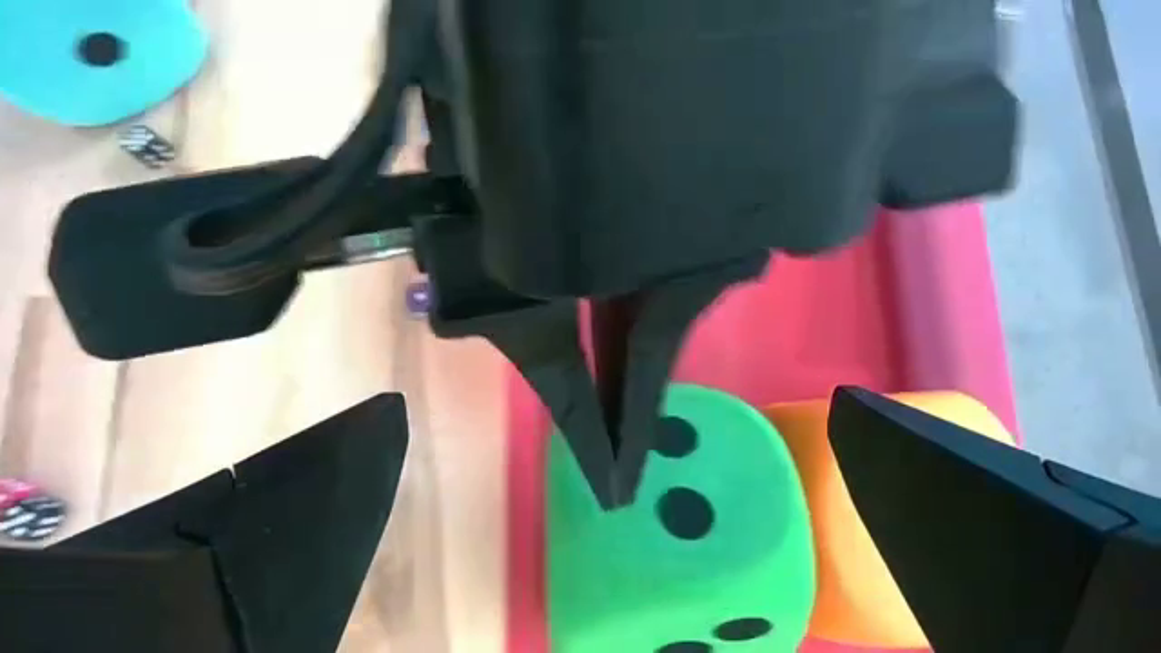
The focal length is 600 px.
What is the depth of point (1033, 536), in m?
0.067
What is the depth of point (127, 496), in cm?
24.8
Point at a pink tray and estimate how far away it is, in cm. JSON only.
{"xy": [873, 316], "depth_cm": 28.6}
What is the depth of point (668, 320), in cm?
12.5
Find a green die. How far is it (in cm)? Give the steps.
Position in the image: (679, 570)
Opposite edges: (546, 518), (808, 518)
Size in the image = 808 - 546 = 262 px
True size: about 8.0 cm
Distance from the camera = focal length * true size / size in the image = 600 * 8.0 / 262 = 18.3 cm
